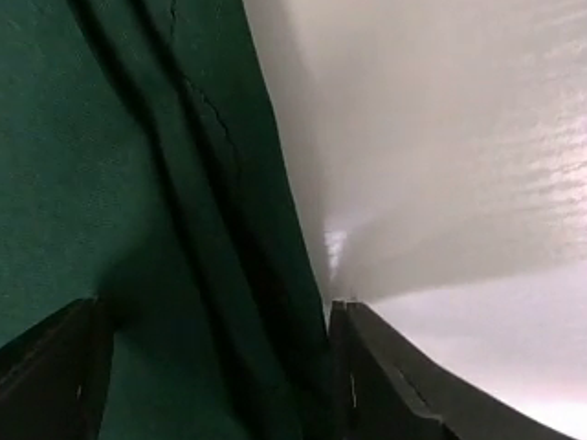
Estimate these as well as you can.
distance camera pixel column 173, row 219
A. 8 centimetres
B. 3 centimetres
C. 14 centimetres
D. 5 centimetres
C

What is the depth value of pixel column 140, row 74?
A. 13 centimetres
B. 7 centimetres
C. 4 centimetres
A

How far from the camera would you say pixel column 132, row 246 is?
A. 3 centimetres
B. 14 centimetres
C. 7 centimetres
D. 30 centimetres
B

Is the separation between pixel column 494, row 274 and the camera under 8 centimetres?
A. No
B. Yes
A

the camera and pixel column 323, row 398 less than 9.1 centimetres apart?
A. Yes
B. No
B

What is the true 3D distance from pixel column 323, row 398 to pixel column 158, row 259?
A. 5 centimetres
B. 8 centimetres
A

